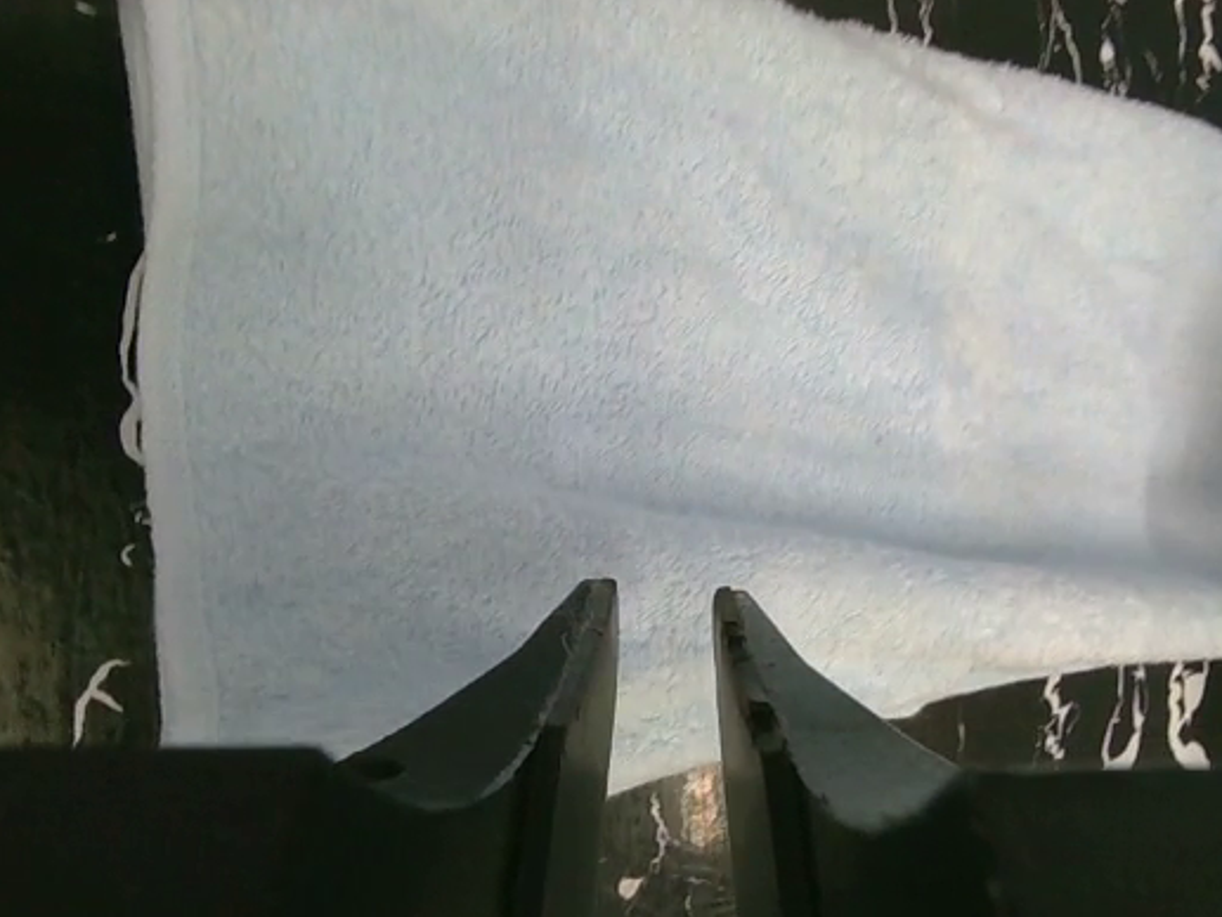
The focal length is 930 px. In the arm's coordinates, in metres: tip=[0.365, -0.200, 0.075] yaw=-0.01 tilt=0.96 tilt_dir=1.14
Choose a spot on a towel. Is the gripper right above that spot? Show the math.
Towel: pixel (570, 261)
Going straight down, the gripper lands at: (542, 580)
Gap right in the picture ≈ 0.003 m
Gap up in the picture ≈ 0.066 m
Picture right, in the arm's axes = (cos(yaw), sin(yaw)) = (cos(-0.01), sin(-0.01)) = (1.000, -0.010)
Picture up, in the arm's axes = (-sin(yaw), cos(yaw)) = (0.010, 1.000)
Move = gap right · picture right + gap up · picture up = 0.003 · (1.000, -0.010) + 0.066 · (0.010, 1.000) = (0.004, 0.066) m
New position = tip + move = (0.365, -0.200) + (0.004, 0.066) = (0.369, -0.134) m
Length of the move = √(0.004² + 0.066²) = 0.066 m
Lined up (within 0.02 m)? 0.066 ≥ 0.02, so no
